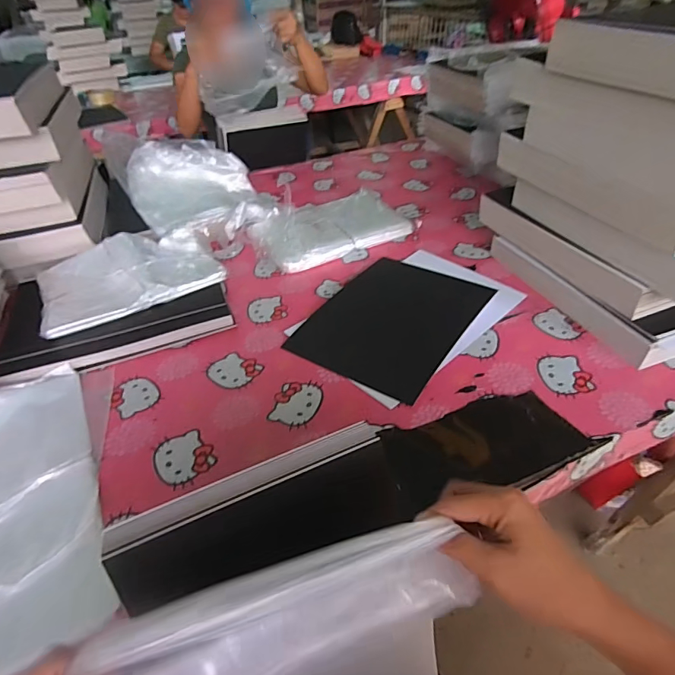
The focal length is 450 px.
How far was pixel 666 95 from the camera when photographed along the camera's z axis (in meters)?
0.564

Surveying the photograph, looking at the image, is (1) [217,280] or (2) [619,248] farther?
(1) [217,280]

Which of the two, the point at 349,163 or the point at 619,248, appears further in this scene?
the point at 349,163

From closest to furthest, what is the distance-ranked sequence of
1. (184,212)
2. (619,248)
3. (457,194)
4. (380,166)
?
(619,248) → (184,212) → (457,194) → (380,166)

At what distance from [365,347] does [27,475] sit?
508 millimetres

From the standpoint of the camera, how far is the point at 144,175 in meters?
1.159

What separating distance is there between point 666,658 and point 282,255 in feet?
2.747

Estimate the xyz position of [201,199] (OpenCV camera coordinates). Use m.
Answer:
(-0.343, -0.347, 1.120)

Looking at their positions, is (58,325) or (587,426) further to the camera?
(58,325)

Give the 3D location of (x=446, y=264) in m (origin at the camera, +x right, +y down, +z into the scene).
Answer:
(0.229, -0.152, 0.935)

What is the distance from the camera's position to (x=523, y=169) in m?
0.824

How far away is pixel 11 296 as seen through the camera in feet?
2.850

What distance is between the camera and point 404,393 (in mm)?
665

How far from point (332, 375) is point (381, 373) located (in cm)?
7.7

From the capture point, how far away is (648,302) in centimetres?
65.2

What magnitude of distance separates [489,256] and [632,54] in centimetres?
42.8

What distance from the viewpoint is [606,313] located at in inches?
28.18

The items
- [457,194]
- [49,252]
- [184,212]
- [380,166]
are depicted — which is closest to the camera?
[49,252]

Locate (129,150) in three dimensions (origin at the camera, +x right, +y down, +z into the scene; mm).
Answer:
(-545, -489, 1166)

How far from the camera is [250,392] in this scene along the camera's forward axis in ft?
2.258

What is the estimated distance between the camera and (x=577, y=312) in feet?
2.534

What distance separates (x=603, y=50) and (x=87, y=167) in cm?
114.1

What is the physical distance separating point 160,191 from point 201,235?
0.288m
